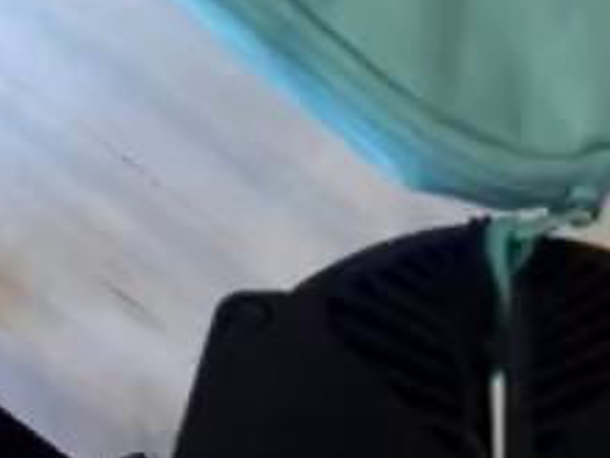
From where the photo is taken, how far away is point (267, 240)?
346mm

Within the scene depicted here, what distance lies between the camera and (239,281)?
1.195 feet

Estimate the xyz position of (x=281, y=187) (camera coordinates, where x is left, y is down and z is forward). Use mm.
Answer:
(7, -13, 331)

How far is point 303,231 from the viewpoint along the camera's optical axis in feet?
1.105

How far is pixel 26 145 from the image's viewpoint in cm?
38.0

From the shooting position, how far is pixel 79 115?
1.175 feet

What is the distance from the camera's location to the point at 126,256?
38.7 centimetres

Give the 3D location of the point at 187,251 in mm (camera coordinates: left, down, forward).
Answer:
(40, 7, 369)

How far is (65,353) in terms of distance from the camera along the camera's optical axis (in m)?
0.438

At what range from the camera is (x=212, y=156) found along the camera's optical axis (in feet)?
1.111

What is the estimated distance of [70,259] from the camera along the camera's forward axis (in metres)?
0.403

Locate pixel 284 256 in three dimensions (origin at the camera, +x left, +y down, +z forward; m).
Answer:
(0.006, 0.009, 0.348)
